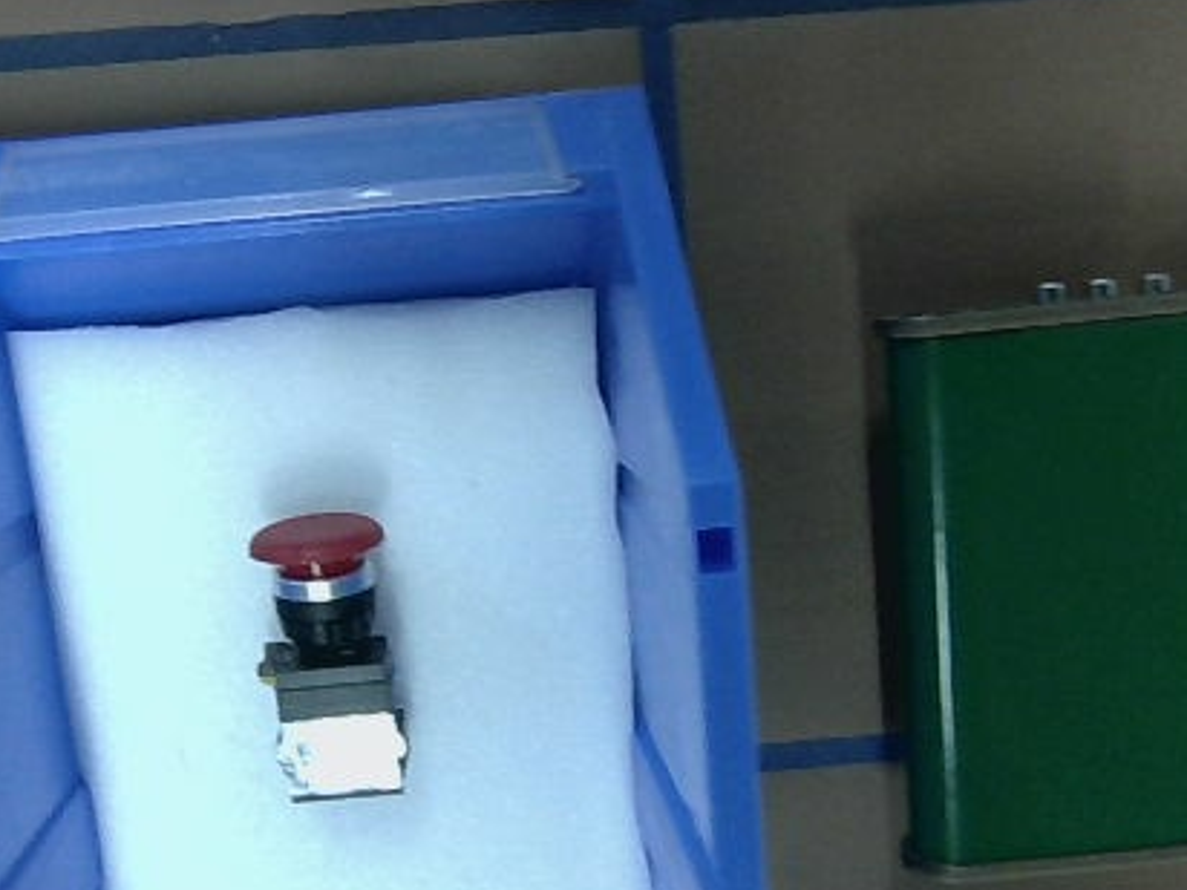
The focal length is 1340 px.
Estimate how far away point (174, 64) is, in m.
0.401
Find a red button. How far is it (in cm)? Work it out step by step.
Position in the image: (321, 542)
Edges: (252, 545), (375, 545)
Size in the image = 375 − 252 = 123 px
Real size ≈ 3.4 cm
Distance = focal length × real size ÷ size in the image = 1340 × 3.4 ÷ 123 = 37.0 cm
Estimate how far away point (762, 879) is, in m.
0.308
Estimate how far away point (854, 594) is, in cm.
43.8
